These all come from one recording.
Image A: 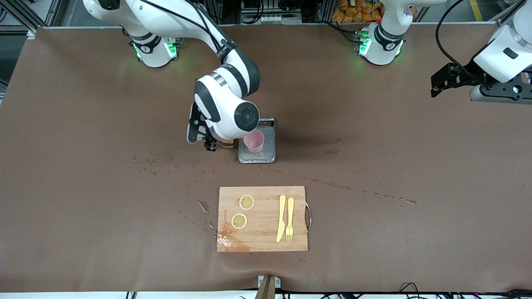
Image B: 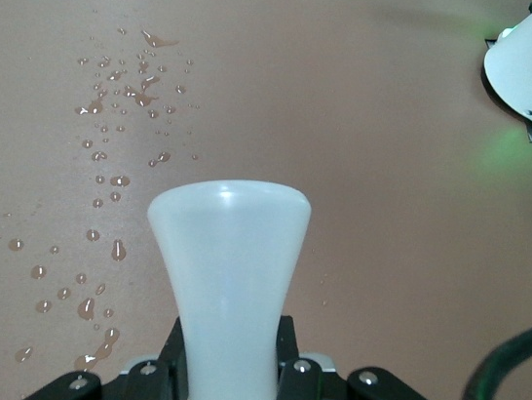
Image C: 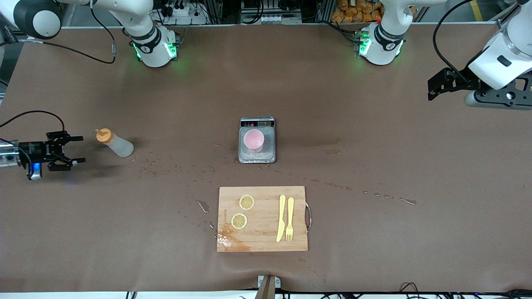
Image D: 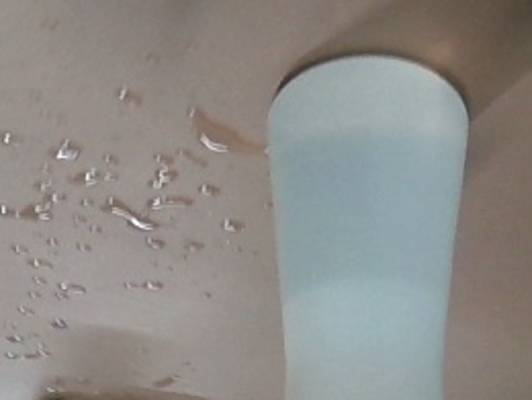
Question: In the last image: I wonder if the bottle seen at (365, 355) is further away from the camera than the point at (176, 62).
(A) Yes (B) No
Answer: (B) No

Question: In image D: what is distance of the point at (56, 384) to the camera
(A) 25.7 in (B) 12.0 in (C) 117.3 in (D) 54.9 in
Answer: (A) 25.7 in

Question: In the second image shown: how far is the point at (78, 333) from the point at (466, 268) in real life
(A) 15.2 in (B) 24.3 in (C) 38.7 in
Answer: (A) 15.2 in

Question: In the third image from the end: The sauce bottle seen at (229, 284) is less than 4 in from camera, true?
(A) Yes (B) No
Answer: (B) No

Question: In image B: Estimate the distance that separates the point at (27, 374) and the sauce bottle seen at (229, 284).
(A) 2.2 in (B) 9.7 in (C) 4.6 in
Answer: (B) 9.7 in

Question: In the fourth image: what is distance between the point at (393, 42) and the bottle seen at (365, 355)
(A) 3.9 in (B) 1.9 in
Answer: (A) 3.9 in

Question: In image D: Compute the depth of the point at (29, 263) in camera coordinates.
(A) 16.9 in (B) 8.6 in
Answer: (A) 16.9 in

